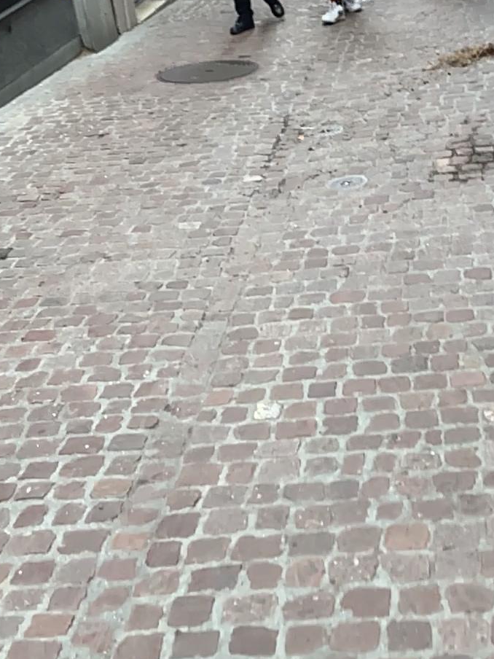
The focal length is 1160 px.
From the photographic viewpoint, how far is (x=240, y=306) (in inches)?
158

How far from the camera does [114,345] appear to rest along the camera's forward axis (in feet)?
12.7

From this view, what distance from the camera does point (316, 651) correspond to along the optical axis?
2.36m

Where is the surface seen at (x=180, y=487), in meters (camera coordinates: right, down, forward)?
(-0.17, 0.40, 3.03)

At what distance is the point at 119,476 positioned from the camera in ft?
10.2

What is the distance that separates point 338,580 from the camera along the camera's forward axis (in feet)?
8.40

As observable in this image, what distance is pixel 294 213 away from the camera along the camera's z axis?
15.7ft

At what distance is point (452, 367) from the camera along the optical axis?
3380 millimetres

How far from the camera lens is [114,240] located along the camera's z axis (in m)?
4.79

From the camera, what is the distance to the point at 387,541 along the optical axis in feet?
8.72
